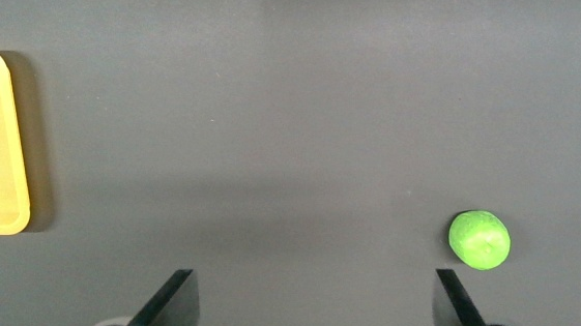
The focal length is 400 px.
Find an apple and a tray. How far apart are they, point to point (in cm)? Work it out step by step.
Apple: at (480, 239), depth ~ 50.4 cm
Tray: at (11, 152), depth ~ 54.8 cm
Difference across the image ~ 63.8 cm
Depth difference = 54.8 - 50.4 = 4.4 cm
Straight-line distance = sqrt(difference across the image**2 + depth difference**2) = sqrt(63.8**2 + 4.4**2) = 64.0 cm
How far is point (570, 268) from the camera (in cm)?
57.8
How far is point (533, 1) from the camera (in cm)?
52.0
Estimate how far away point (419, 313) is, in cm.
59.7
